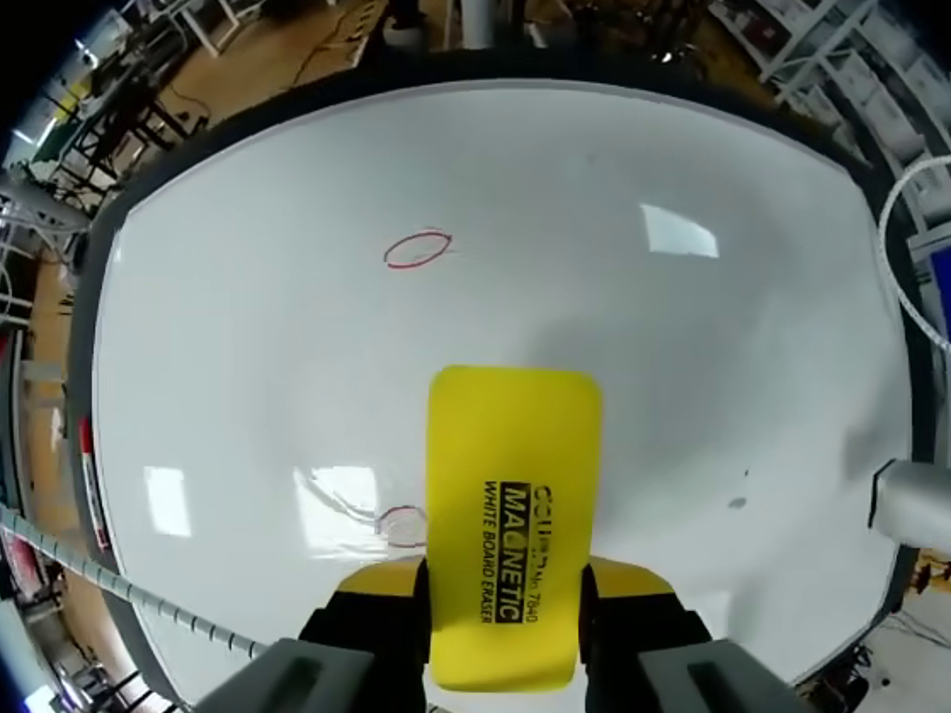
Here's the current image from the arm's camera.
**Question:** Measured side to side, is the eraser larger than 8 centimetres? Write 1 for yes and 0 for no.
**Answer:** 0

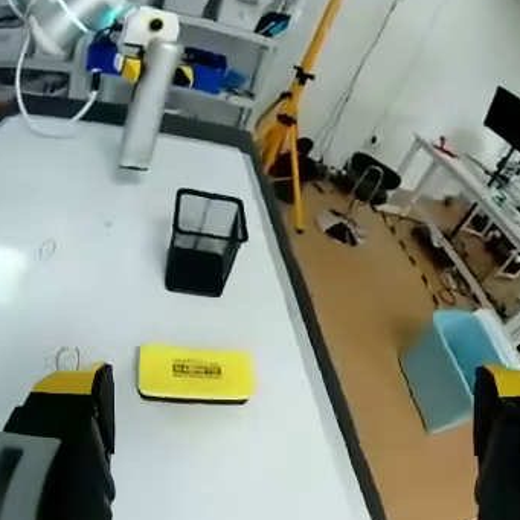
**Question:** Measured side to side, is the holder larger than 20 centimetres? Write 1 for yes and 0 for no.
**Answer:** 0

